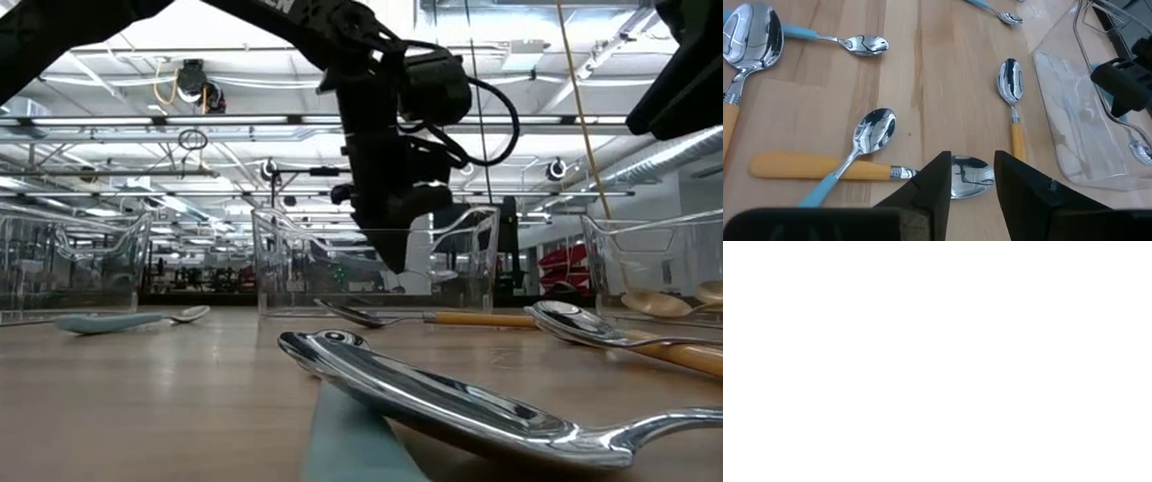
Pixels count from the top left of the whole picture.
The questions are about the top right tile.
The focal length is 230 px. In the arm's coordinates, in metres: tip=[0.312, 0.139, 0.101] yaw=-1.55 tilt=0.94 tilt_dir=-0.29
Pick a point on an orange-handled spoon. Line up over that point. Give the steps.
Orange-handled spoon: at (826, 165)
Where the gripper would land: (911, 199)
Gap right in the image ≈ -0.071 m
Gap up in the image ≈ 0.018 m
Image right, in the arm's axes = (cos(yaw), sin(yaw)) = (cos(-1.55), sin(-1.55)) = (0.021, -1.000)
Image up, in the arm's axes = (-sin(yaw), cos(yaw)) = (1.000, 0.021)
Move = gap right × image right + gap up × image up = -0.071 × (0.021, -1.000) + 0.018 × (1.000, 0.021) = (0.017, 0.071) m
Target = tip + move = (0.312, 0.139) + (0.017, 0.071) = (0.329, 0.210) m
Length of the move = √(0.017² + 0.071²) = 0.073 m
Lined up already (within 0.02 m)? 0.073 ≥ 0.02, so no
